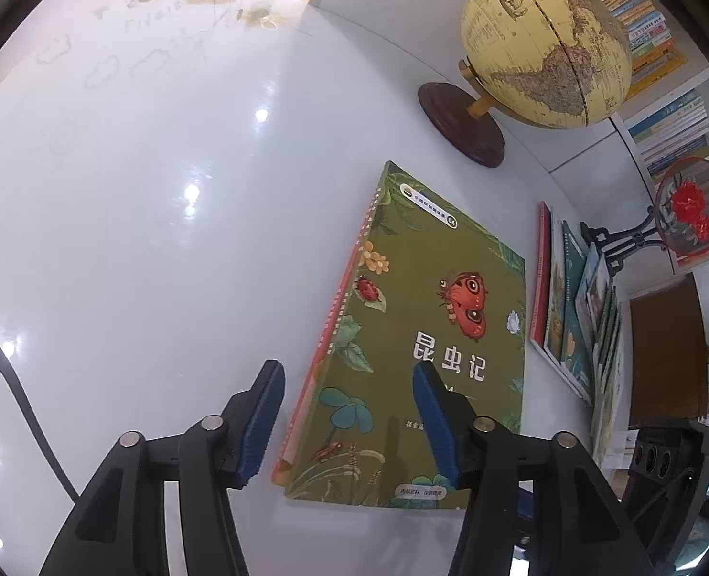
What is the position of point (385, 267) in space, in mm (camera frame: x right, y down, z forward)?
(18, -12, 167)

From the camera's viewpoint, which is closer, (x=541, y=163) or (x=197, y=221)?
(x=197, y=221)

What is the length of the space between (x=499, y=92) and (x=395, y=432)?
0.300 meters

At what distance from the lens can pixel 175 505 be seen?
0.093m

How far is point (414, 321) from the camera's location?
165 millimetres

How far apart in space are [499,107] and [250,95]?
26.1cm

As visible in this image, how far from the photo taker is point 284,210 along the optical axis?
0.167 m

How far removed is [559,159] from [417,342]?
1.534 feet

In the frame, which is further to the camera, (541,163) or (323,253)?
(541,163)

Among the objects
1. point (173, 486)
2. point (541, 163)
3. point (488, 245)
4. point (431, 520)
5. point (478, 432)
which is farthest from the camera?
point (541, 163)

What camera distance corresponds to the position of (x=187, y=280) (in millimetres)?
132

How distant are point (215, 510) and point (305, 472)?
80 mm

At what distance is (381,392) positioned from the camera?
141mm

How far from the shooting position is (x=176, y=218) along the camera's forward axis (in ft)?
0.446

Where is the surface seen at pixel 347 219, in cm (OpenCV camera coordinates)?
(-0.5, -4.4, 18.5)

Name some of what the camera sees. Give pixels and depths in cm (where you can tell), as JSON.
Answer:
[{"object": "globe", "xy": [545, 49]}, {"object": "white bench", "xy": [157, 211], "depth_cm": 13.1}, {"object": "red book", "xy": [322, 350], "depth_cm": 14.4}, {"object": "green insect book", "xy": [421, 345], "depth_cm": 16.2}]

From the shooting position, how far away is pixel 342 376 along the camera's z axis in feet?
0.445

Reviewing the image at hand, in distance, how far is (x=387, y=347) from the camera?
15.1 cm
